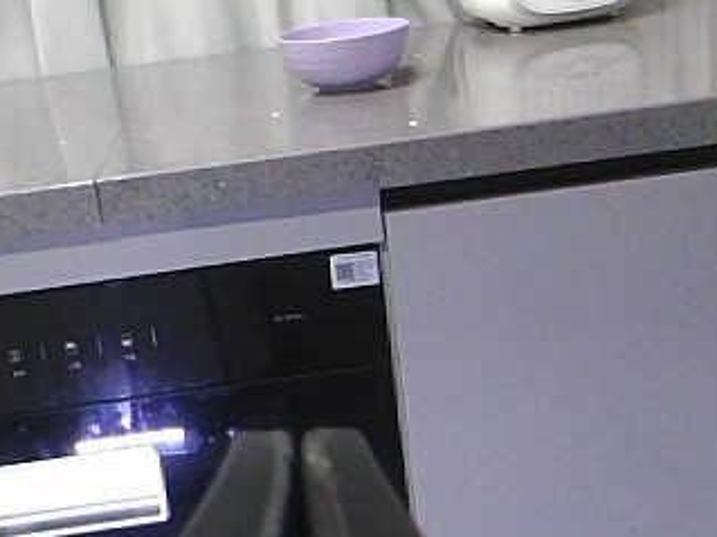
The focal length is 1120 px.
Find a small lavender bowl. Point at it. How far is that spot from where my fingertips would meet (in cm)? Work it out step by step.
Where the fingertips would meet: at (302, 511), depth ~ 12.0 cm
Small lavender bowl: at (349, 55), depth ~ 107.7 cm
Forward = object depth - fingertip depth = 107.7 - 12.0 = 95.7 cm
Right of the fingertips ~ 4.6 cm
Down from the fingertips ~ -19.9 cm
Straight-line distance = sqrt(forward**2 + right**2 + down**2) = sqrt(95.7**2 + 4.6**2 + (-19.9)**2) = 97.9 cm
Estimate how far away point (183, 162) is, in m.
0.918
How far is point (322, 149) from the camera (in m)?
0.898
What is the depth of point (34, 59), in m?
1.514
